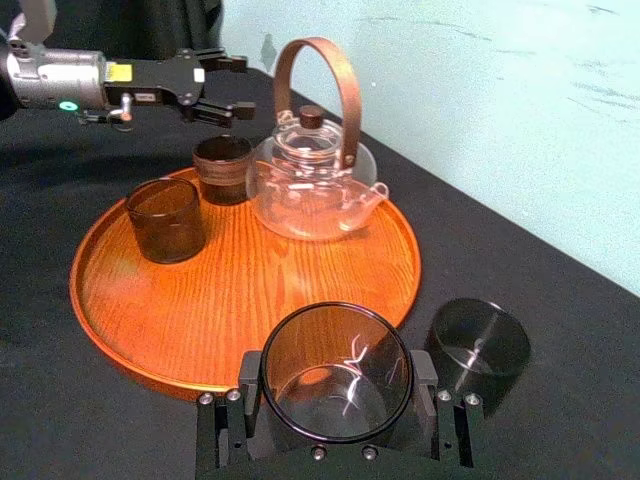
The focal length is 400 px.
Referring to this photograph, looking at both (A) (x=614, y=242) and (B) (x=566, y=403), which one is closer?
(B) (x=566, y=403)

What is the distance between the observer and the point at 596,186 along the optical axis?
390 mm

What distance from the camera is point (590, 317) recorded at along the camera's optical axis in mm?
354

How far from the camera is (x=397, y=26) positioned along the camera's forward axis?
0.53 m

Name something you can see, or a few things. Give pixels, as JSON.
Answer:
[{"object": "dark glass", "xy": [476, 346]}]

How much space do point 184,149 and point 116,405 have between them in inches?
15.78

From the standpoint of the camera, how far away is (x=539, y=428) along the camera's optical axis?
27.4 centimetres

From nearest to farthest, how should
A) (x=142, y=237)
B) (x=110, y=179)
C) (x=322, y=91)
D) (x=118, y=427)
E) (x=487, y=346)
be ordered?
(x=118, y=427)
(x=487, y=346)
(x=142, y=237)
(x=110, y=179)
(x=322, y=91)

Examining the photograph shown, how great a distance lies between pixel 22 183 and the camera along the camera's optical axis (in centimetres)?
49.5

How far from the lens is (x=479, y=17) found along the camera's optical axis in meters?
0.43

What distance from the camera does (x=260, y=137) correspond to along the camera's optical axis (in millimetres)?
623

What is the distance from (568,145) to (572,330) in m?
0.19

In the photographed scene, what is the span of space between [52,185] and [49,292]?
0.670ft

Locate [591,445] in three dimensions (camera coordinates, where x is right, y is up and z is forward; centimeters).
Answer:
(18.4, -13.6, 26.6)

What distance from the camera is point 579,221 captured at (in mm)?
416

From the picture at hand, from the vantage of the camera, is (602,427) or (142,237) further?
(142,237)

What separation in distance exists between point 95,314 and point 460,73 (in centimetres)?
47.0

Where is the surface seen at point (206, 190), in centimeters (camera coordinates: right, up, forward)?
(-13.4, 6.4, 45.6)
